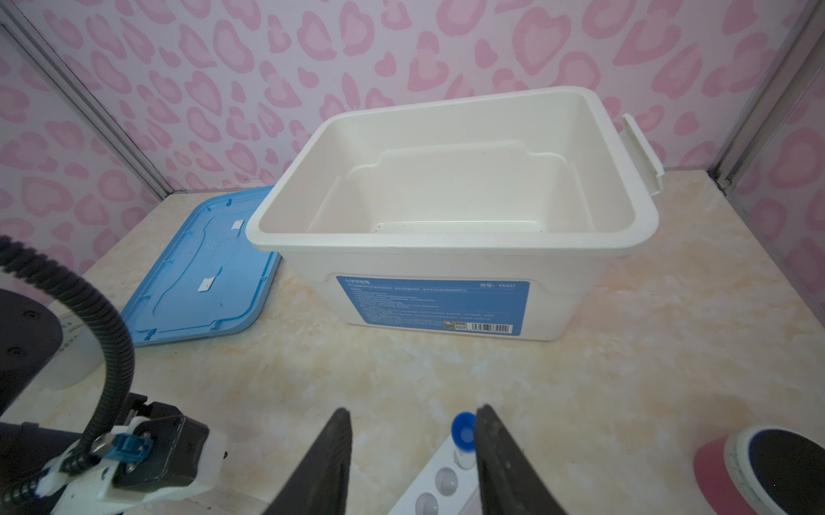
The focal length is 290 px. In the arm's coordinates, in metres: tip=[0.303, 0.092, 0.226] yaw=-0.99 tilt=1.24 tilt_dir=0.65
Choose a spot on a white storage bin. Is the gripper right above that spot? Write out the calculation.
White storage bin: pixel (451, 215)
Going straight down, the gripper lands at: (453, 495)
Error right in the image ≈ 0.033 m
Error up in the image ≈ 0.333 m
Image right, in the arm's axes = (cos(yaw), sin(yaw)) = (cos(-0.99), sin(-0.99)) = (0.549, -0.836)
Image up, in the arm's axes = (-sin(yaw), cos(yaw)) = (0.836, 0.549)
Move = error right × image right + error up × image up = 0.033 × (0.549, -0.836) + 0.333 × (0.836, 0.549) = (0.297, 0.155) m
Goal = tip + move = (0.303, 0.092) + (0.297, 0.155) = (0.600, 0.247) m
Distance to move = √(0.297² + 0.155²) = 0.335 m
Lined up (within 0.02 m)? 0.335 ≥ 0.02, so no
